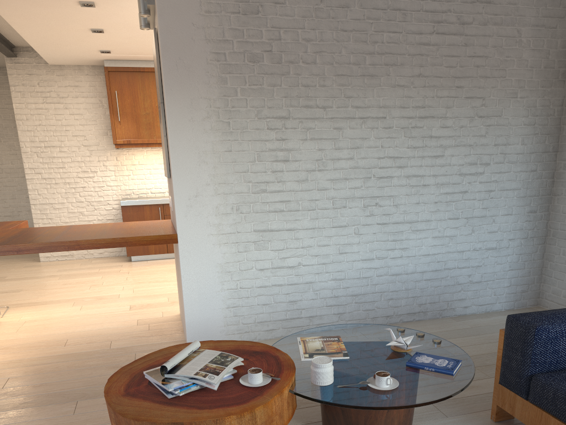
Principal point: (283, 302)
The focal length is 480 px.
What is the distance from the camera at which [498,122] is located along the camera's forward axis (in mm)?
4002

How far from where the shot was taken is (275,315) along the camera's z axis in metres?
3.94

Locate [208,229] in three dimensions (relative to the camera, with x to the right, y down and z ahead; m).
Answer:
(-0.56, -0.54, 3.62)

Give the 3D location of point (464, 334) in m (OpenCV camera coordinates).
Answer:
(1.49, 0.26, 3.96)

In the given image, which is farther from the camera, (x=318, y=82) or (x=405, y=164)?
(x=405, y=164)

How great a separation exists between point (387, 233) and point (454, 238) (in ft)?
2.12

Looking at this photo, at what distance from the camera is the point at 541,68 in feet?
13.0

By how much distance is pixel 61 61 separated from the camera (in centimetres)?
664

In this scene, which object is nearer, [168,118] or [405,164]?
[168,118]

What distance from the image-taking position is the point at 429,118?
3.84 metres

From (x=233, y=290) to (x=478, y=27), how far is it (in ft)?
9.17

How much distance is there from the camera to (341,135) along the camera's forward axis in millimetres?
3689

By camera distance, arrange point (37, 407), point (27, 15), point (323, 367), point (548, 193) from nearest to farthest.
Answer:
1. point (323, 367)
2. point (37, 407)
3. point (548, 193)
4. point (27, 15)

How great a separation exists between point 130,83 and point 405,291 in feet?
16.8

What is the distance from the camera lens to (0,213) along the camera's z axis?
8559 millimetres

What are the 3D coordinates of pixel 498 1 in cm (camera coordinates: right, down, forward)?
(167, -232, 373)

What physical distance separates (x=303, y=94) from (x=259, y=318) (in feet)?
5.67

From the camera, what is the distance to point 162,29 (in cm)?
319

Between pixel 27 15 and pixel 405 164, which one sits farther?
pixel 27 15

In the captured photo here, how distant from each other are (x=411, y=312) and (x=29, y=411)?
3.06 meters

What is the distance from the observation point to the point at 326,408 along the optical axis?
2512 millimetres

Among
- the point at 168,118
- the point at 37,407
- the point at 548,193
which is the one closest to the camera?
the point at 37,407

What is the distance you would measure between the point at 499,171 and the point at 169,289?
3.67 m
